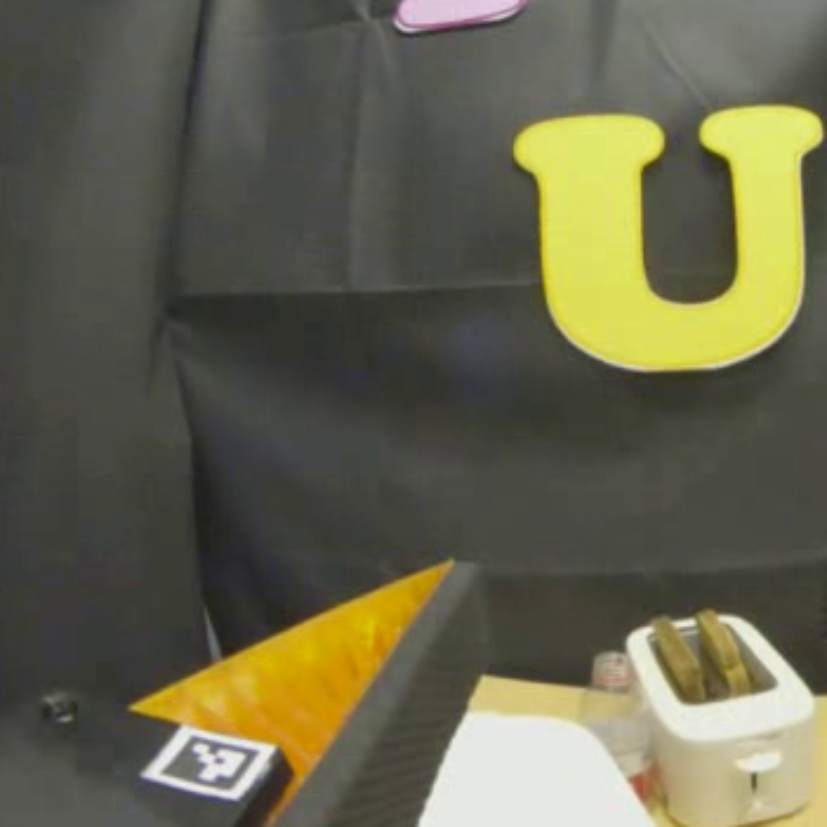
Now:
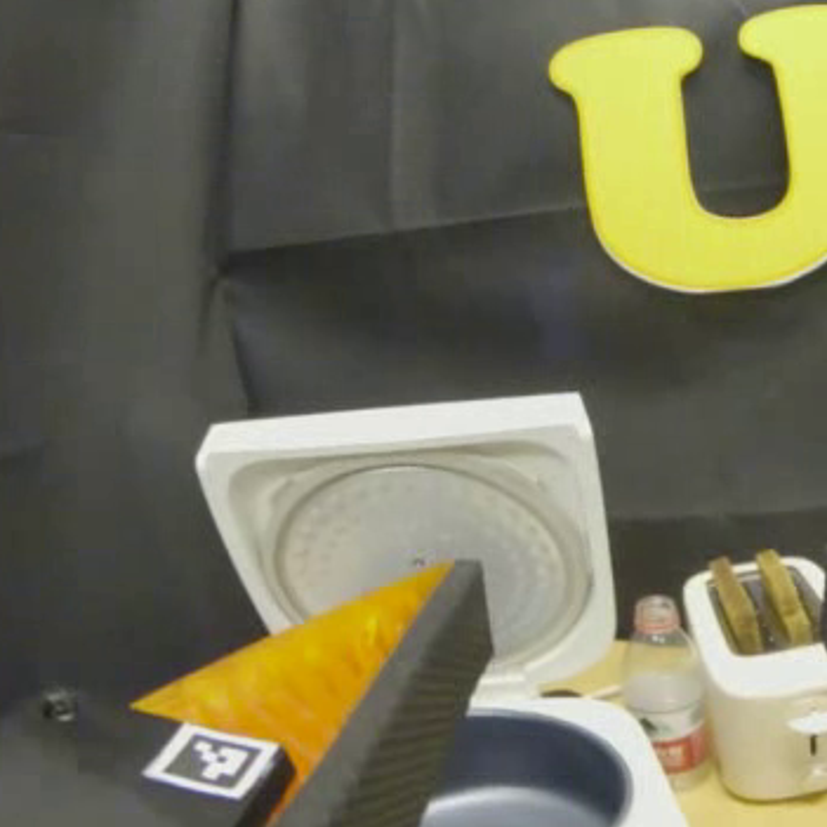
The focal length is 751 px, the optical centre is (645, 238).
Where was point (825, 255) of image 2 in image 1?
[765, 342]
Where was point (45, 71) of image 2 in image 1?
[14, 100]
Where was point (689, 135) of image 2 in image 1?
[644, 223]
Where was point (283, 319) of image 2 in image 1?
[231, 366]
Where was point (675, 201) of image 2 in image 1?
[627, 284]
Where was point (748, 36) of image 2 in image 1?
[708, 131]
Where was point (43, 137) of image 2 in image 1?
[7, 169]
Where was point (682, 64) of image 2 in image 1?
[643, 154]
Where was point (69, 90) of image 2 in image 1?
[35, 121]
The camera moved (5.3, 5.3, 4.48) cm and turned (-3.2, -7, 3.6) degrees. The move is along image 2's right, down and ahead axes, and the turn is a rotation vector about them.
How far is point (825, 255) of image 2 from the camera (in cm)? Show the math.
Match in image 1: (765, 342)
Lens distortion: too large to triangulate
Depth by eye ≈ 76.5 cm
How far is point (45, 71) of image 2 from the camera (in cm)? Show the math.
Match in image 1: (14, 100)
Lens distortion: too large to triangulate
Depth by eye ≈ 70.0 cm
